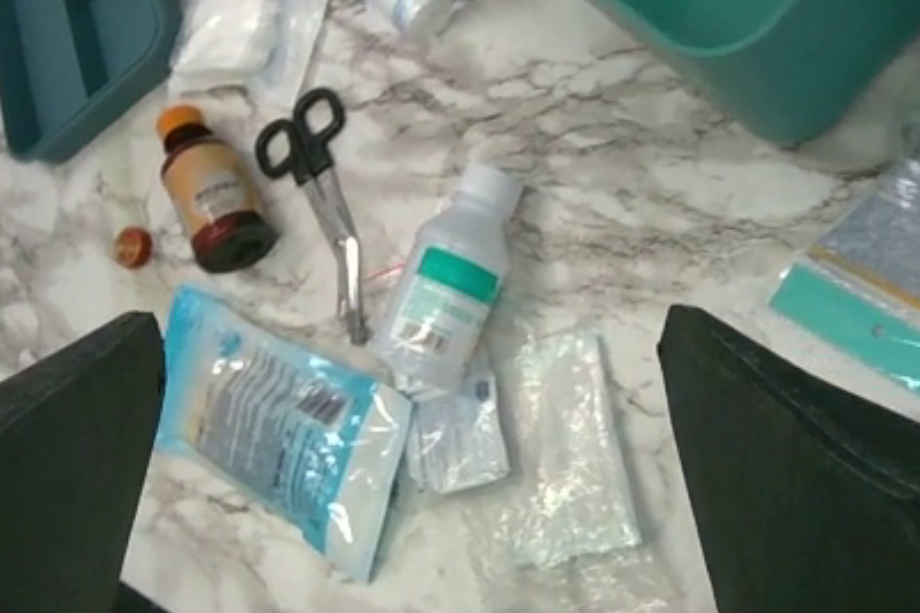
Where is the brown bottle left-right relative to the gripper fingers, and how far, in meters? Answer in JSON. Count right as positive.
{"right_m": -0.121}
Along the approach vector, what's the offset from the TCP to the brown bottle, in meters? Answer in JSON.
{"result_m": 0.242}
After going 0.091 m forward, am I still short of the small packet near <306, 430>? Answer in JSON.
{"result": true}
How far apart sideways are the gripper tips and the small packet near <306, 430>, and in what direction, in meters? Answer in JSON. Positive means right.
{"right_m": -0.062}
